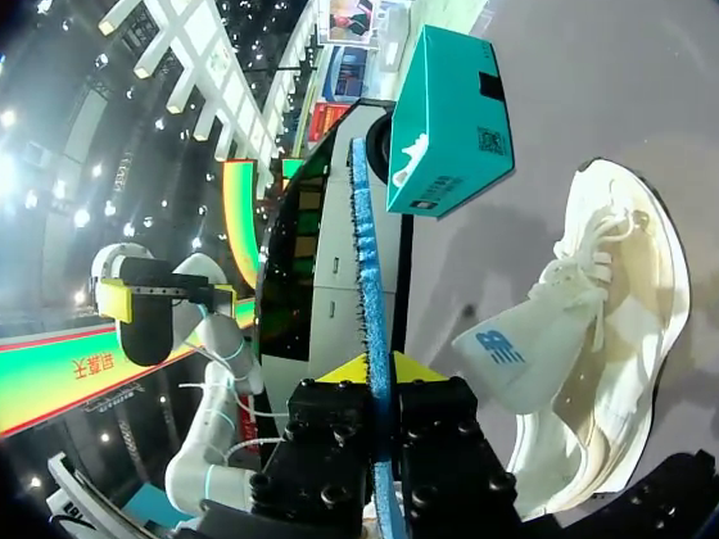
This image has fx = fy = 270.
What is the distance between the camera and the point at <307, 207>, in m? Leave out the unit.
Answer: 2.605
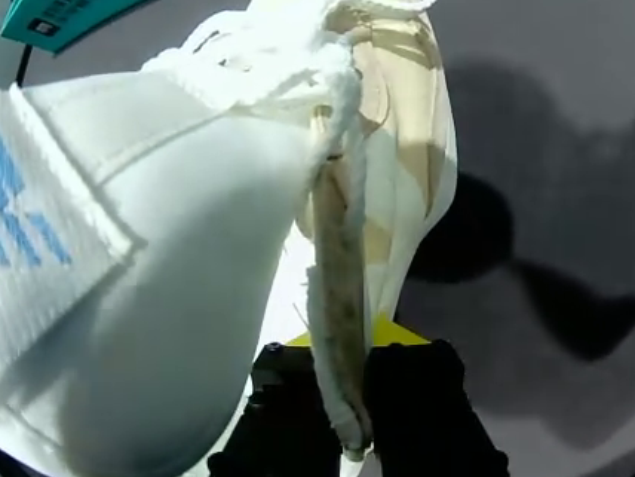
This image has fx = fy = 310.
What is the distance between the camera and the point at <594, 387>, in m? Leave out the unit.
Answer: 0.142
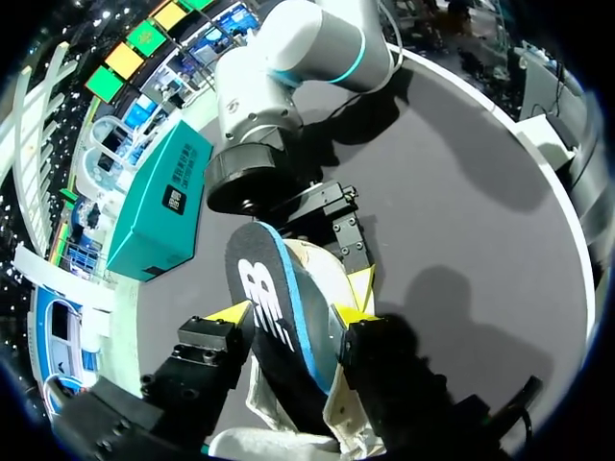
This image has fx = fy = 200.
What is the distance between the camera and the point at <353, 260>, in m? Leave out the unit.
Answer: 0.156
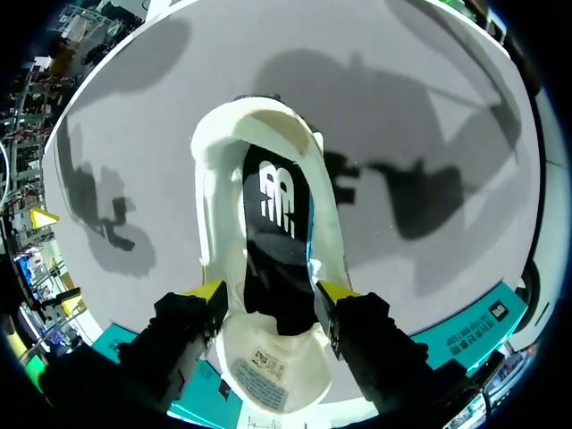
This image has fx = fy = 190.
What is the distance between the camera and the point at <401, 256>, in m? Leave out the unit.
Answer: 0.193
